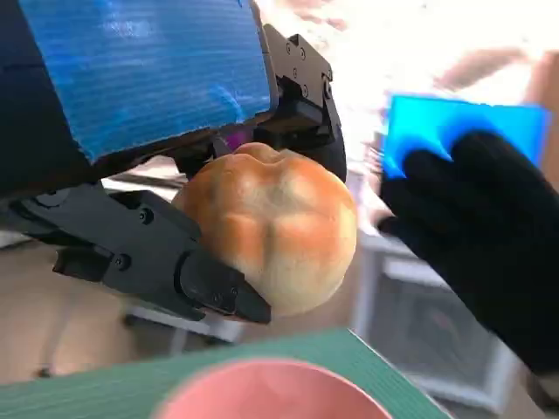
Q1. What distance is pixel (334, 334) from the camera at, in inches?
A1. It's 22.2 inches away.

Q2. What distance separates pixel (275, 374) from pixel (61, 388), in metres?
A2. roughly 0.258 metres

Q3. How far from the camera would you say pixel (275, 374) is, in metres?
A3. The depth is 0.330 metres.

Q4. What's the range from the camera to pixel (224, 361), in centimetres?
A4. Estimated at 47.1 centimetres.

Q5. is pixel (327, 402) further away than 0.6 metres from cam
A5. no

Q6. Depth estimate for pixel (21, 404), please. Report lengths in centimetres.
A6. Depth: 36.3 centimetres.

